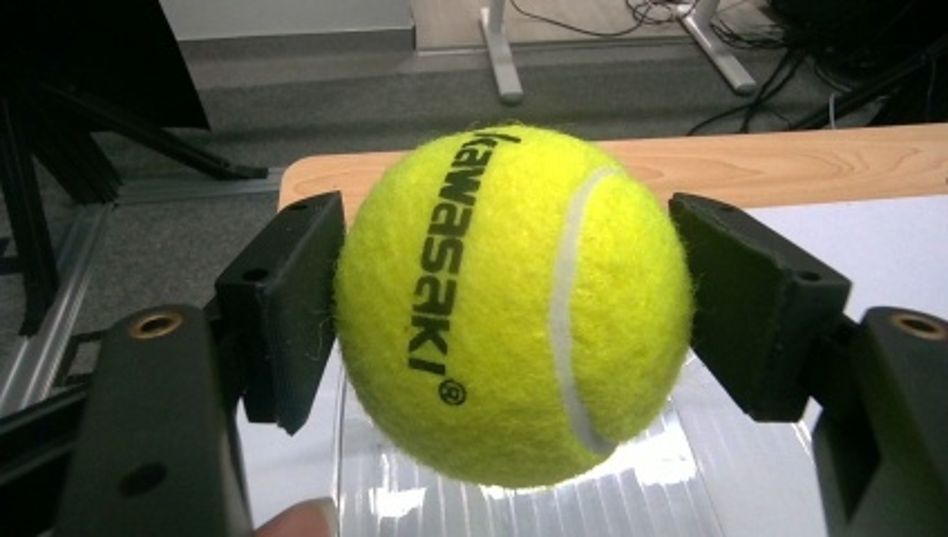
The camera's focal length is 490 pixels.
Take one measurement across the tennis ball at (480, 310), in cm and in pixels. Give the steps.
Real size: about 6.6 cm
Endpoints: (337, 326), (688, 287)
Apparent size = sqrt((688 - 337)^2 + (326 - 287)^2) = 353 px
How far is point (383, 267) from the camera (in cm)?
8.3
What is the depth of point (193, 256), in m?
1.08
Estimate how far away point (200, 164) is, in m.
1.16
